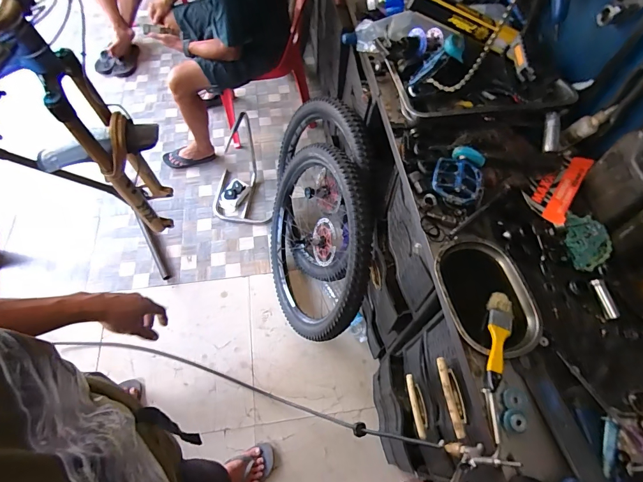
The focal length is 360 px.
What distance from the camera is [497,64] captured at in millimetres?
775

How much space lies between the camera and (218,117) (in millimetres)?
2031

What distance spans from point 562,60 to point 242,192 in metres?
1.319

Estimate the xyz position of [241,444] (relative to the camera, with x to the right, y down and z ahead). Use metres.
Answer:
(-0.284, 0.720, 1.269)

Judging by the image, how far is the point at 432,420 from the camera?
2.602 feet

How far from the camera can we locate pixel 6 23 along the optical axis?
1.941ft

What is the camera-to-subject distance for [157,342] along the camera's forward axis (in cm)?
142.5

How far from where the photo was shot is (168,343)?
1435 mm

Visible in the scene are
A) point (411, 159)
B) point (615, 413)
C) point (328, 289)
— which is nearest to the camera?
point (615, 413)

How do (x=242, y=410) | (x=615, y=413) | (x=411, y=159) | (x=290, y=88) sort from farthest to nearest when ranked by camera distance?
(x=290, y=88)
(x=242, y=410)
(x=411, y=159)
(x=615, y=413)

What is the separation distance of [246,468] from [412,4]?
140.0cm

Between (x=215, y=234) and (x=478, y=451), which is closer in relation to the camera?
(x=478, y=451)

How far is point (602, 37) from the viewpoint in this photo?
71.8cm

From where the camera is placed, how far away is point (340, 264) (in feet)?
4.077

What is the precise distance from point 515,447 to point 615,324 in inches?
11.43

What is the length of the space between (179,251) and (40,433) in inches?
56.56

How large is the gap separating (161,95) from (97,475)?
2.243 m

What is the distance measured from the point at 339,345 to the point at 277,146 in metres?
1.088

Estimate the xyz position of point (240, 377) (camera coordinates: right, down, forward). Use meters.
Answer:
(-0.315, 0.531, 1.388)

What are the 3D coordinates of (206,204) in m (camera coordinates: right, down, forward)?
(-0.562, -0.180, 1.756)

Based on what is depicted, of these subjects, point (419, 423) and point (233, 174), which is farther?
point (233, 174)

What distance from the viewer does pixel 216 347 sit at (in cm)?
144.4
